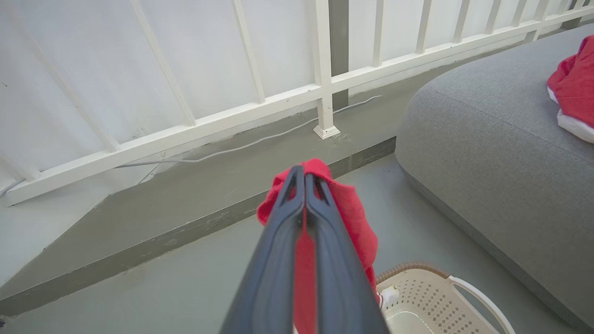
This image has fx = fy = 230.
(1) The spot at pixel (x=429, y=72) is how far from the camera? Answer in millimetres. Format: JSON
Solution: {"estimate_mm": 1069}
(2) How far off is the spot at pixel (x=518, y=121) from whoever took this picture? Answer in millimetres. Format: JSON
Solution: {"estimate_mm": 348}
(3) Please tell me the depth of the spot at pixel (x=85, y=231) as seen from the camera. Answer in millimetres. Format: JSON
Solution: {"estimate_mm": 601}
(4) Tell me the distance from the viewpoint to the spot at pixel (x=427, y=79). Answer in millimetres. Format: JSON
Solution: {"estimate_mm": 1017}
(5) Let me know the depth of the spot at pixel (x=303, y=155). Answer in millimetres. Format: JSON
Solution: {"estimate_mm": 735}
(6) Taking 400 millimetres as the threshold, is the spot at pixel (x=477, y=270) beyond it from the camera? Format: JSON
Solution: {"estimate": true}
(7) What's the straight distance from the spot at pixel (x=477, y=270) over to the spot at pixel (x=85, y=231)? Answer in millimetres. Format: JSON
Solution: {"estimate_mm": 992}
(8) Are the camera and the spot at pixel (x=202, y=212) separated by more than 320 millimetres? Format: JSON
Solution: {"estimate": true}
